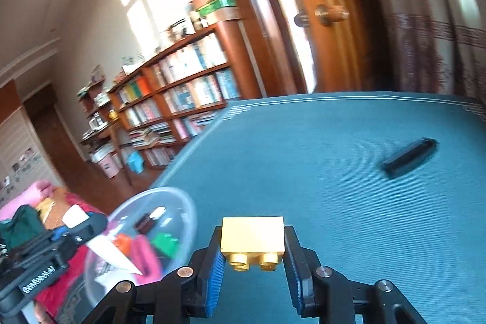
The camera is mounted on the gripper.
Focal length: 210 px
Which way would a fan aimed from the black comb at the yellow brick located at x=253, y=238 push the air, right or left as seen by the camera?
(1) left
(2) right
(1)
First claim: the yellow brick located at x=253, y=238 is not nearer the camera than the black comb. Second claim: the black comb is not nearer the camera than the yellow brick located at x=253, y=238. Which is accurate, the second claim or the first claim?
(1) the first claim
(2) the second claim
(2)
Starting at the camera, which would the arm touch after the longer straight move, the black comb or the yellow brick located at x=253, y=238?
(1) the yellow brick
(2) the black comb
(2)
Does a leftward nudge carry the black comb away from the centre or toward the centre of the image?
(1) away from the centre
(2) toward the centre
(2)
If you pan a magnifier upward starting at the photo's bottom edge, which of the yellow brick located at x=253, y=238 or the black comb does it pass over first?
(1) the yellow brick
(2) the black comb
(1)
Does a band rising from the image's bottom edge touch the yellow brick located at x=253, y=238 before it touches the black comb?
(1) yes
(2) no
(1)
